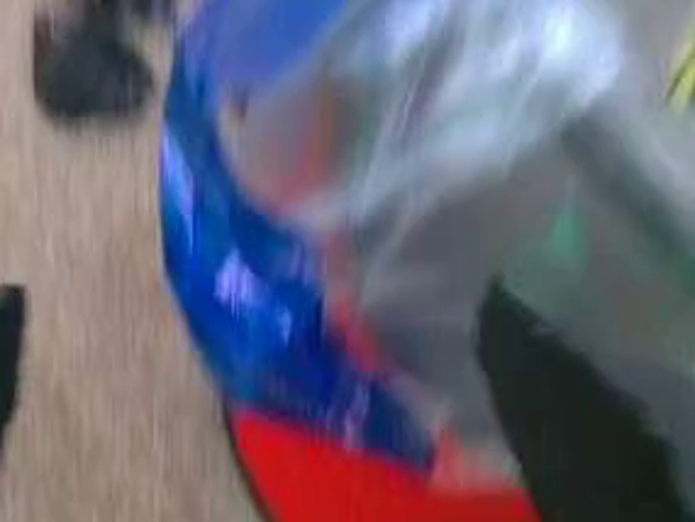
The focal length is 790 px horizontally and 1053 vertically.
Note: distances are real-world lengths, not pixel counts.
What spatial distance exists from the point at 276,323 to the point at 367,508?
0.446ft

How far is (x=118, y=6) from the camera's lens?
48.3cm

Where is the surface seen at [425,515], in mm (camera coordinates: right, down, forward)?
(29, 73, 311)

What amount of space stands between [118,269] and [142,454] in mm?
80

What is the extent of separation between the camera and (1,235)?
15.62 inches

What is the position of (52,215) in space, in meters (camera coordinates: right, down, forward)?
(-0.159, -0.019, 0.413)

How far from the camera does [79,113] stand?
0.443 meters

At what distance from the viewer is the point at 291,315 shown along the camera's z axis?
21.5 centimetres

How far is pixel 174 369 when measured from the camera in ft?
1.344

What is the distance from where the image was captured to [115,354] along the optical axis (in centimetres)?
39.9

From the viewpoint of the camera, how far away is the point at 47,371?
0.380 m

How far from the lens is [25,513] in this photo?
349 millimetres

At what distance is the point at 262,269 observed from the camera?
21.1 centimetres

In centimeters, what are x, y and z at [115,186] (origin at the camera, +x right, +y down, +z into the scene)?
(-13.0, -3.2, 43.7)
